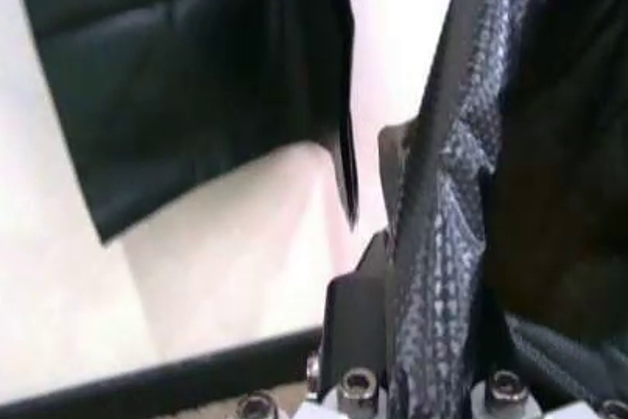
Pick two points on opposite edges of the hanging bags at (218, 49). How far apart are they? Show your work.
Actual span ≈ 20.7 cm
Opposite edges: (42, 66), (350, 37)
Span in the image = √((350 − 42)² + (66 − 37)²) = 309 px
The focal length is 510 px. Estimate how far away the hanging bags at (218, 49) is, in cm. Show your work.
Depth = focal length × actual span ÷ span in the image = 510 × 20.7 ÷ 309 = 34.2 cm
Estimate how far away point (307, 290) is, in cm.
54.7
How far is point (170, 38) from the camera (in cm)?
37.7
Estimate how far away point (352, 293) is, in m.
0.12
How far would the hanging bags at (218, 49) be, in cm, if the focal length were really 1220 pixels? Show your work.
Depth = focal length × actual span ÷ span in the image = 1220 × 20.7 ÷ 309 = 81.7 cm
